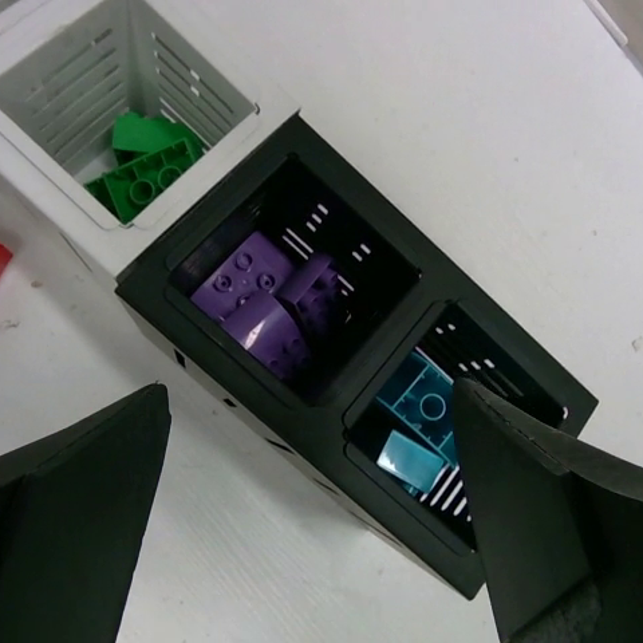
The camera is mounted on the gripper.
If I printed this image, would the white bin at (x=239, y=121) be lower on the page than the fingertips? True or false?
False.
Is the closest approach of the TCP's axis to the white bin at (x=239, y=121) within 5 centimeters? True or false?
true
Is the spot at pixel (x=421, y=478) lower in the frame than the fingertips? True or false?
True.
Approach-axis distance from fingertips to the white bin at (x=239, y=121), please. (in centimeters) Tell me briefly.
About 14.4 centimeters along the axis.
